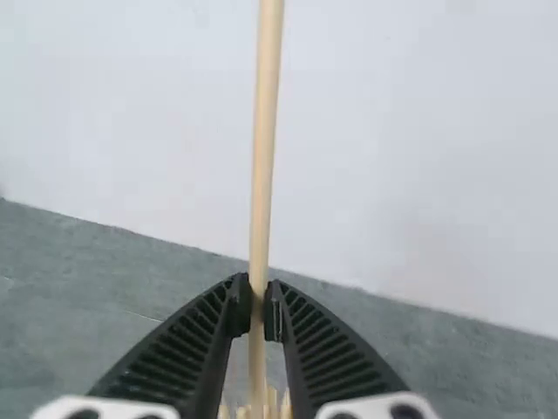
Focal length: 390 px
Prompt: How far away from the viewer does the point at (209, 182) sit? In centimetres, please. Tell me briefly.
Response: Measured from the camera, the point at (209, 182) is 45.1 centimetres away.

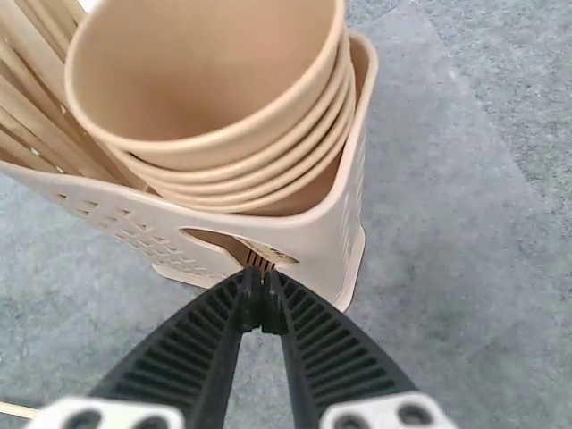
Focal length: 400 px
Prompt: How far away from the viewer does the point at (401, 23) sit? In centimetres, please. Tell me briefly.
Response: Measured from the camera, the point at (401, 23) is 35.9 centimetres away.

